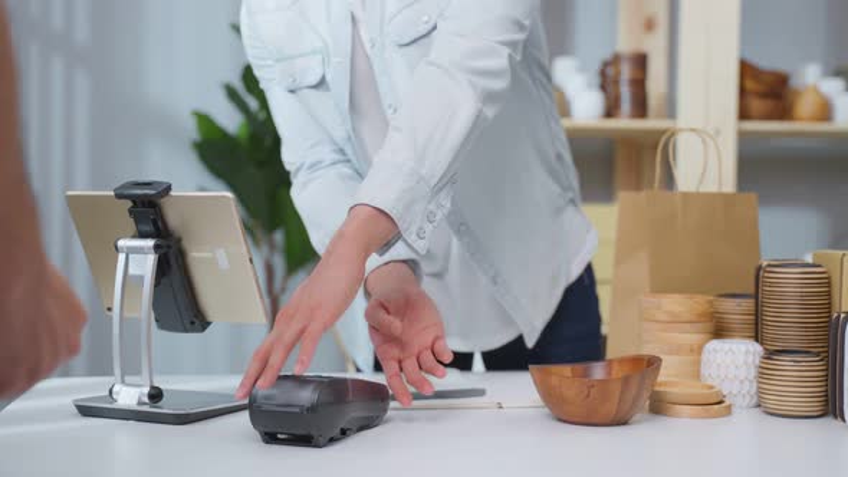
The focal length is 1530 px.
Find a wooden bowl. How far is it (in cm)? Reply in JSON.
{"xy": [598, 388], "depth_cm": 171.3}
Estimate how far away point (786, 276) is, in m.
1.900
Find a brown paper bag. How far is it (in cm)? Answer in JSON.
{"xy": [679, 246], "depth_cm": 226.8}
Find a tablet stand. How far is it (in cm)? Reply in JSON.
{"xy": [160, 309], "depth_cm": 191.5}
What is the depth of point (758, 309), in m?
1.958
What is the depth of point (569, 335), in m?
2.323
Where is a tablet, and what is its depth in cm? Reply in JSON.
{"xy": [197, 243], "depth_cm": 186.3}
